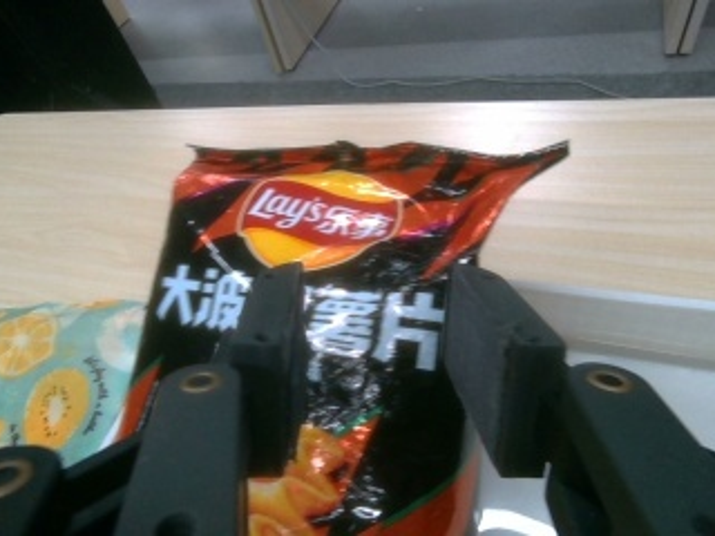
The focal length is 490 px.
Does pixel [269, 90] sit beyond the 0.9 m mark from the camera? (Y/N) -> Y
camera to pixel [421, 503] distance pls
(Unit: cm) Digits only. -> 14.1
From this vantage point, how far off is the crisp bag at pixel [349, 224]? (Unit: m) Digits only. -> 0.179
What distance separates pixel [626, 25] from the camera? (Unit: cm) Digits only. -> 140.5
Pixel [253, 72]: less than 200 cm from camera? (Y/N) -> Y
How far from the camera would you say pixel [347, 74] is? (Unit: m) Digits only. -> 1.537
